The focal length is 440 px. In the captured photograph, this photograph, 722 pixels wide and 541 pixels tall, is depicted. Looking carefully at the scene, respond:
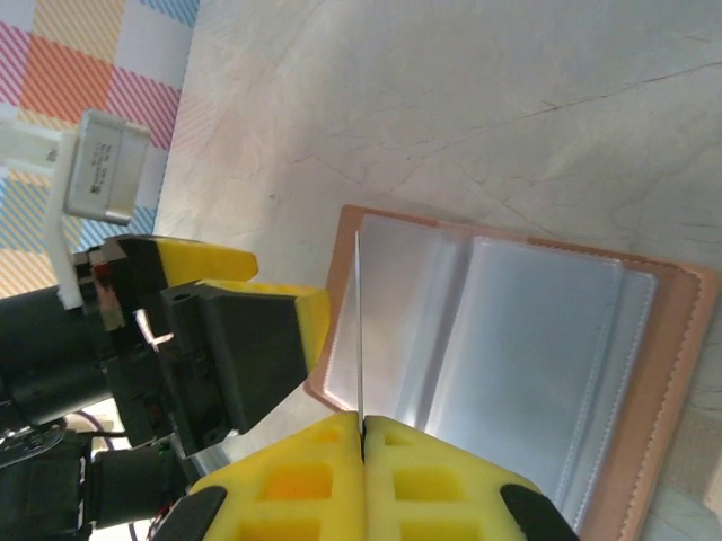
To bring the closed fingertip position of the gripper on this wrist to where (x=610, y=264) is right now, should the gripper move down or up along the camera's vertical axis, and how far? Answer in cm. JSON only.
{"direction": "up", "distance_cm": 3.8}

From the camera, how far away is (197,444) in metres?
0.167

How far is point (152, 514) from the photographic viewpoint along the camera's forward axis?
0.360m

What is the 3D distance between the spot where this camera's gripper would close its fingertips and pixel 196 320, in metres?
0.092

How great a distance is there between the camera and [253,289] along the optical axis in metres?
0.179

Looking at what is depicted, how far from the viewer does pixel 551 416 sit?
6.05 inches

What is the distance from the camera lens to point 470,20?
0.205 m

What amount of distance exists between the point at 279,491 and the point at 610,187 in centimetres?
14.0

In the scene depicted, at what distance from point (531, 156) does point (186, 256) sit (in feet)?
0.650

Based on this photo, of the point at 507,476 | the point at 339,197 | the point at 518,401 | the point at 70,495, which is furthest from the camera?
the point at 70,495

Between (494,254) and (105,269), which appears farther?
(105,269)

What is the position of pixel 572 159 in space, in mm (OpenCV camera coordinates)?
(79, -41, 160)

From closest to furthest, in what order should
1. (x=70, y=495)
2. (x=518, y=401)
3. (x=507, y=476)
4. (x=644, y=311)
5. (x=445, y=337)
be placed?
(x=507, y=476) → (x=644, y=311) → (x=518, y=401) → (x=445, y=337) → (x=70, y=495)

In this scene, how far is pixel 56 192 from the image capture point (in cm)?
16.3

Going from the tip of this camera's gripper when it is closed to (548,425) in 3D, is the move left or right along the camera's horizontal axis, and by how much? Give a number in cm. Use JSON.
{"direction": "right", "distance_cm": 6.6}

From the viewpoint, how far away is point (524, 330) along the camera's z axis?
0.166 meters

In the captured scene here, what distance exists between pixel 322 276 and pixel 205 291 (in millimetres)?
113

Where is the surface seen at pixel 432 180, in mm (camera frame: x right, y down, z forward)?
(37, -43, 211)

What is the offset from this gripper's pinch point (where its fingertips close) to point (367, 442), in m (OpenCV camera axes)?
(0.001, -0.005, -0.016)

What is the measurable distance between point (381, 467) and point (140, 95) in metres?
0.657

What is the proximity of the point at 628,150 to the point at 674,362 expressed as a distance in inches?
2.71

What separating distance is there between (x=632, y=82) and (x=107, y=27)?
24.68 inches

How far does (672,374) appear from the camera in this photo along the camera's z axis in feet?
0.420

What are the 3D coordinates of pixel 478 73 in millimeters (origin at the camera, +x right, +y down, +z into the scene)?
(55, -89, 198)

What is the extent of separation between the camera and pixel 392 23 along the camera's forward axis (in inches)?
9.89

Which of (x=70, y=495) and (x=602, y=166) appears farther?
(x=70, y=495)

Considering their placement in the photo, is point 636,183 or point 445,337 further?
point 445,337
